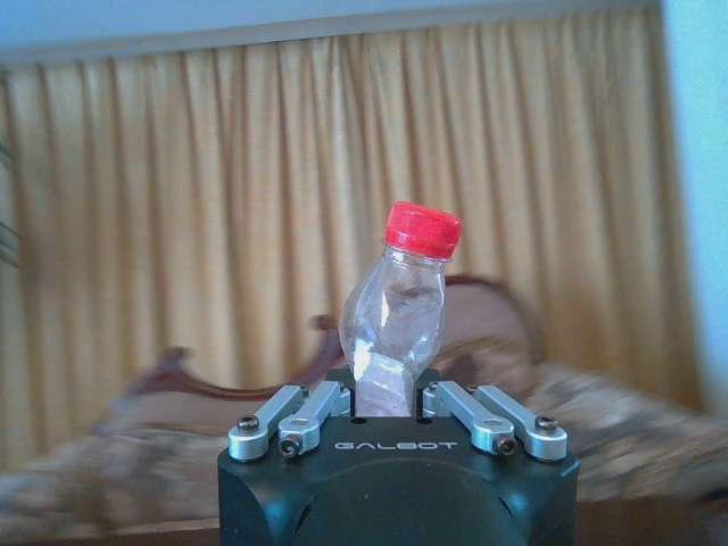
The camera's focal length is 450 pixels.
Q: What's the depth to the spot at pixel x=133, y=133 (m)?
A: 1.984 m
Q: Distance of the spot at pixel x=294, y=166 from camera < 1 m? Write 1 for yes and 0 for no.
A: 0
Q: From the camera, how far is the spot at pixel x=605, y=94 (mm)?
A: 1976 mm
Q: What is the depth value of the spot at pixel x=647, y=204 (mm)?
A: 1947 mm
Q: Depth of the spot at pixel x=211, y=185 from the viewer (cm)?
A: 196.1 cm
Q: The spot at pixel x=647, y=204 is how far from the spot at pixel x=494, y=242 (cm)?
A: 69.6 cm
